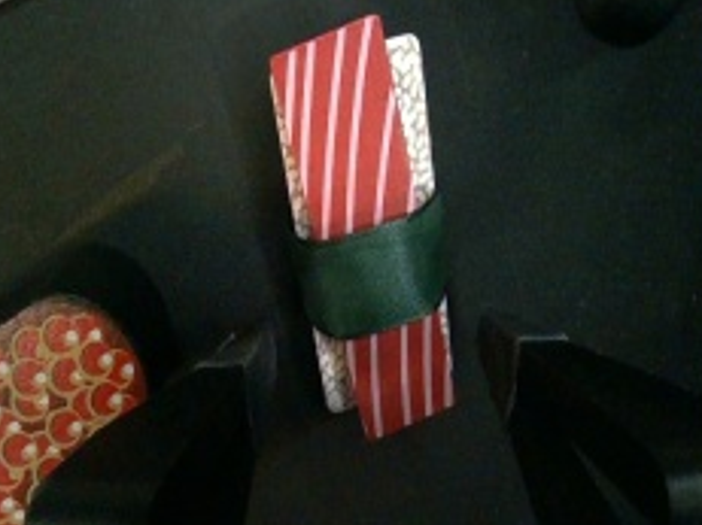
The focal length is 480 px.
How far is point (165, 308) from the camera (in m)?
0.136
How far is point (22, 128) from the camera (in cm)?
11.8
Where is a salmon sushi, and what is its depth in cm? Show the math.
Pixel: (369, 247)
Endpoints: (293, 238), (441, 218)
Span in the image = √((441 − 293)² + (238 − 218)²) = 149 px
Actual span ≈ 3.6 cm
Depth = focal length × actual span / span in the image = 480 × 3.6 / 149 = 11.6 cm
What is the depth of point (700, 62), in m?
0.162
